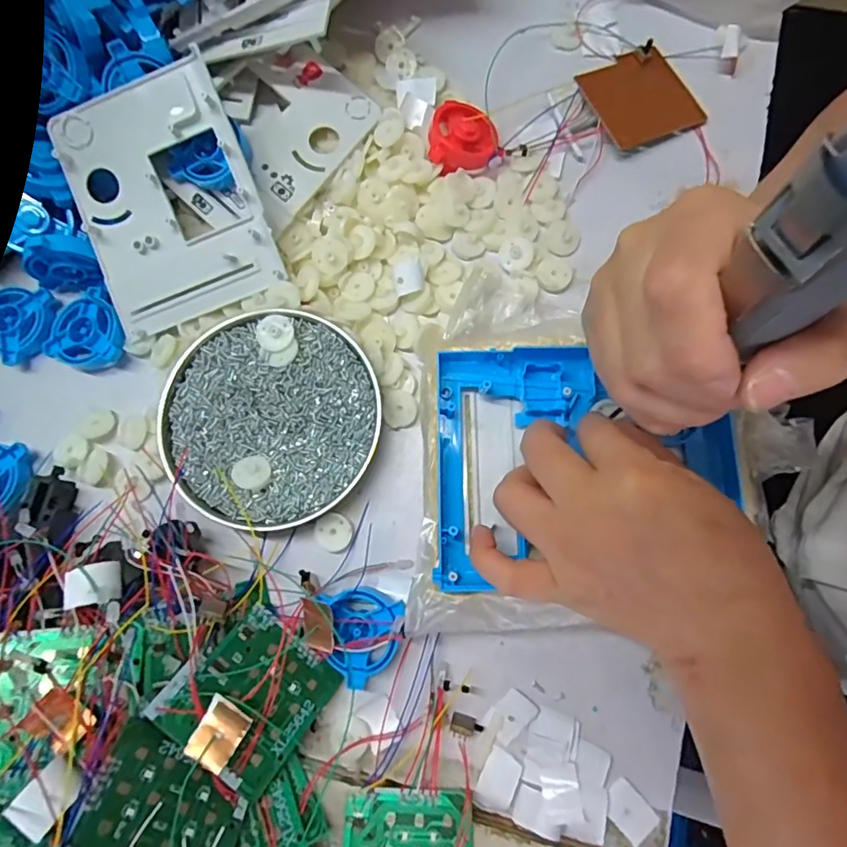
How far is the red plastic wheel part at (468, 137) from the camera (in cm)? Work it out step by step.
Endpoints: (449, 99), (449, 173)
Actual size ≈ 5.1 cm
Size in pixels = 173 − 99 = 74 px
Focal length ≈ 530 px
Depth = focal length × actual size / size in pixels = 530 × 5.1 / 74 = 36.5 cm
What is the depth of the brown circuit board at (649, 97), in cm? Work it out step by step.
Endpoints: (599, 120), (682, 81)
Actual size ≈ 6.5 cm
Size in pixels = √((682 − 599)² + (120 − 81)²) = 92 px
Depth = focal length × actual size / size in pixels = 530 × 6.5 / 92 = 37.4 cm
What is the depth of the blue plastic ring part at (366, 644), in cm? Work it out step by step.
Endpoints: (361, 587), (361, 690)
Actual size ≈ 5.9 cm
Size in pixels = 690 − 587 = 103 px
Depth = focal length × actual size / size in pixels = 530 × 5.9 / 103 = 30.4 cm
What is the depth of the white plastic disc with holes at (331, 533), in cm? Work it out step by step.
Endpoints: (334, 512), (334, 554)
Actual size ≈ 2.6 cm
Size in pixels = 554 − 512 = 42 px
Depth = focal length × actual size / size in pixels = 530 × 2.6 / 42 = 32.8 cm
